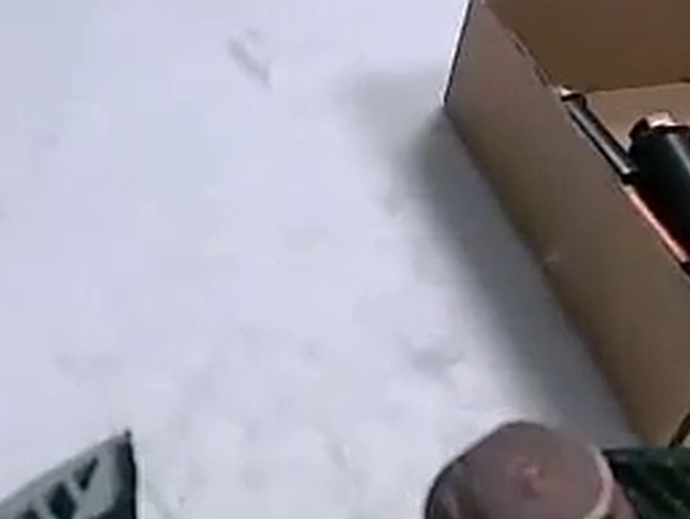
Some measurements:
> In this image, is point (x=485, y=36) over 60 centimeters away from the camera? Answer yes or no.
No
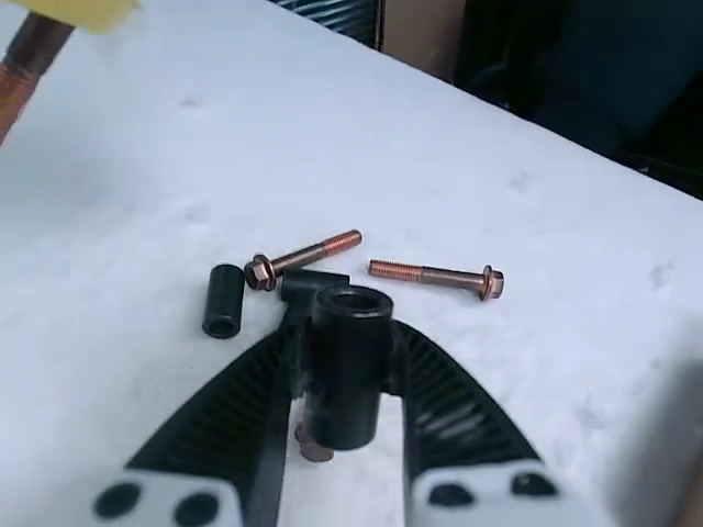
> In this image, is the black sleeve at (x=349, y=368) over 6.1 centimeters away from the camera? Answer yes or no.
Yes
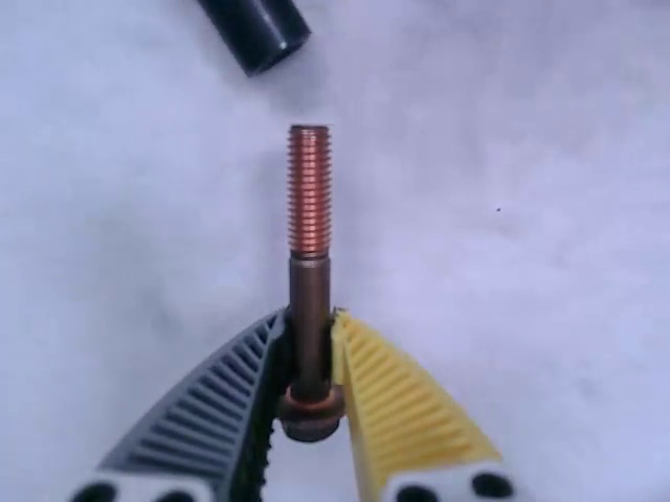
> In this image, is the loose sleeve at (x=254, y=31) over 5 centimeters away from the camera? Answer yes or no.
Yes
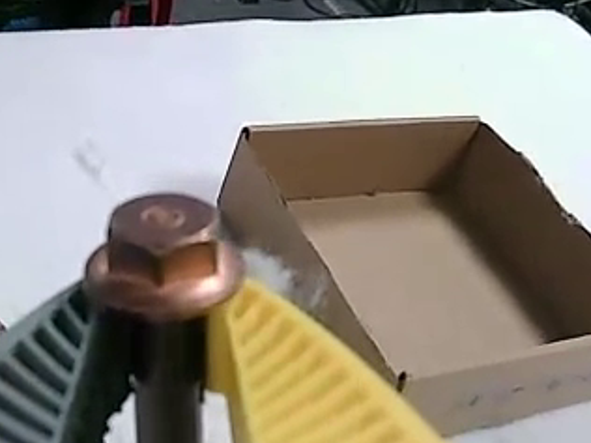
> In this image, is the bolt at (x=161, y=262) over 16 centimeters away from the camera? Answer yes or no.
No
